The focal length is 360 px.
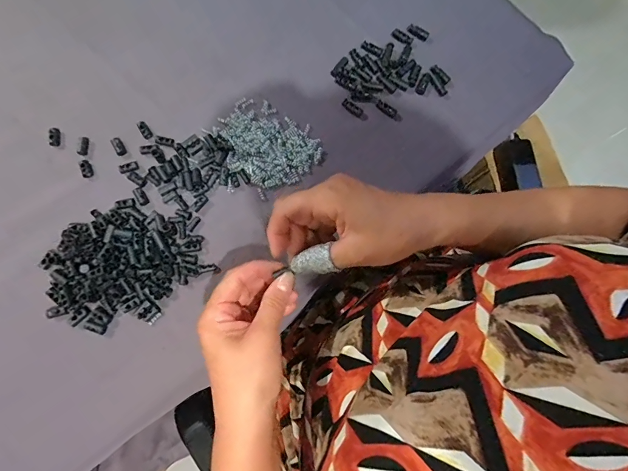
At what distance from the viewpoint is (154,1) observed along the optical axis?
1.419ft

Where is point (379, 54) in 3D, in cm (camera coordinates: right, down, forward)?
(7.7, -21.1, 41.6)

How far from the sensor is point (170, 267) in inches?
13.72

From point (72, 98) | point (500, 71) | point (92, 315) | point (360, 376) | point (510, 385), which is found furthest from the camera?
point (500, 71)

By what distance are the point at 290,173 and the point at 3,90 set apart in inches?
13.11

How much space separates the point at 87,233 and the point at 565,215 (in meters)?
0.44

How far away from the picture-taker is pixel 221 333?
27.2cm

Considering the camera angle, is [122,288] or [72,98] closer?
[122,288]

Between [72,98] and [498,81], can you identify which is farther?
[498,81]

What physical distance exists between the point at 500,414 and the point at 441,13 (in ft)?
1.85

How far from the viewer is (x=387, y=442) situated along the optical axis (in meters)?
0.20

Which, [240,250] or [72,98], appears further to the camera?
[72,98]

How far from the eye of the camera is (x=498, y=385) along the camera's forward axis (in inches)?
7.94

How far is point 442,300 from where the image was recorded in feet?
0.90

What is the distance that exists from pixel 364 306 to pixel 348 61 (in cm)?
28.0

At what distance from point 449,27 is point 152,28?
1.387 feet

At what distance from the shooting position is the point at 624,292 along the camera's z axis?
0.615ft

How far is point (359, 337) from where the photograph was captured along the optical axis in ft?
0.99

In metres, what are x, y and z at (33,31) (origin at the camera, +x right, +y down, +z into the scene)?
(-0.333, -0.241, 0.422)

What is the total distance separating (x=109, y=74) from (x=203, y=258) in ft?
0.81

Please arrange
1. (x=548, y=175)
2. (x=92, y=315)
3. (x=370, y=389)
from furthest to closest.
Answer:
(x=548, y=175) > (x=92, y=315) > (x=370, y=389)

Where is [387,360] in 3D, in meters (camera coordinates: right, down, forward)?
(0.053, 0.091, 0.258)

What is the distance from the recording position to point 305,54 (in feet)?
1.38
